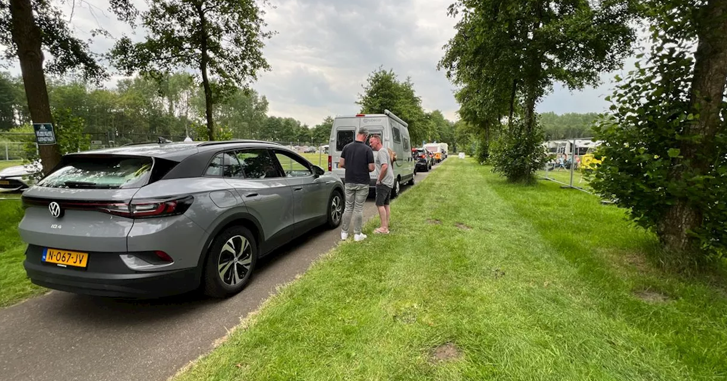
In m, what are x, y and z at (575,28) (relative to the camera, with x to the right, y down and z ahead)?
(6.69, -5.14, 9.86)

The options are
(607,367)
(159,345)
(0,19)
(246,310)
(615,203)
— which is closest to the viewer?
(607,367)

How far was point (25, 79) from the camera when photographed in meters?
5.86

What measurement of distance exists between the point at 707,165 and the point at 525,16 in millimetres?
10023

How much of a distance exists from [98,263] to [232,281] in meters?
1.14

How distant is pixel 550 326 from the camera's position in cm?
250

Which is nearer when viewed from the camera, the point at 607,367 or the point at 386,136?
the point at 607,367

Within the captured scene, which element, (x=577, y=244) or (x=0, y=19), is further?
(x=0, y=19)

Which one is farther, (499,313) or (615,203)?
(615,203)

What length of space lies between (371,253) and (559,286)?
2234mm

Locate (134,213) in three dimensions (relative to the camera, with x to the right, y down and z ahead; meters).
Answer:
(-1.85, 0.19, 2.56)

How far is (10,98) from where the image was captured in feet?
187

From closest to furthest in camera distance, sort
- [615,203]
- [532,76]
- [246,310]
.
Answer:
1. [246,310]
2. [615,203]
3. [532,76]

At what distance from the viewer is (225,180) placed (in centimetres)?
341

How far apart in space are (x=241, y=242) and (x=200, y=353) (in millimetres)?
1263

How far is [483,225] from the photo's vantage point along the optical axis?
5.94 meters

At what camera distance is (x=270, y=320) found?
2.68m

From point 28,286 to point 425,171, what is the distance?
19413 mm

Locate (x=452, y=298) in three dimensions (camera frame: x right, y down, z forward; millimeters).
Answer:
(860, 1040, 3034)

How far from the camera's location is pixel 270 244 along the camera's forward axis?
13.0 ft

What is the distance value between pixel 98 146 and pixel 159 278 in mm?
10914

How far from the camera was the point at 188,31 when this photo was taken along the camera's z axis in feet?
35.6

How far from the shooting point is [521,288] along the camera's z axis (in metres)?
3.21
